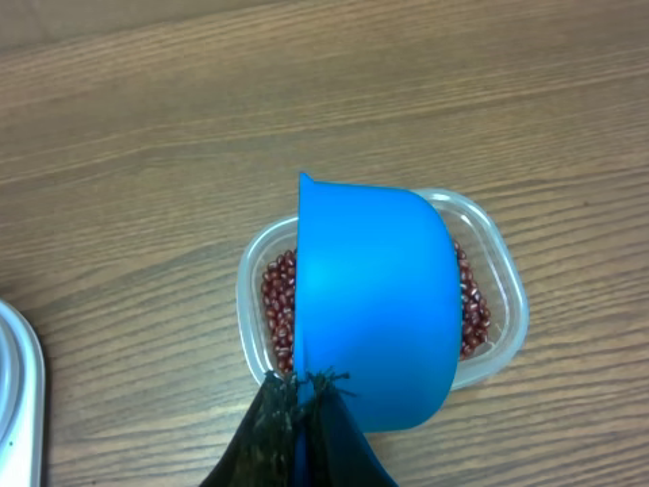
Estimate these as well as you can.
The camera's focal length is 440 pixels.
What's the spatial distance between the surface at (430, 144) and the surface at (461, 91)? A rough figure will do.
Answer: Estimated: 7 cm.
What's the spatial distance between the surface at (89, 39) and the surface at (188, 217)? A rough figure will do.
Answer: Estimated: 23 cm.
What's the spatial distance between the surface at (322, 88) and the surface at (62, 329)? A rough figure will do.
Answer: Estimated: 29 cm.
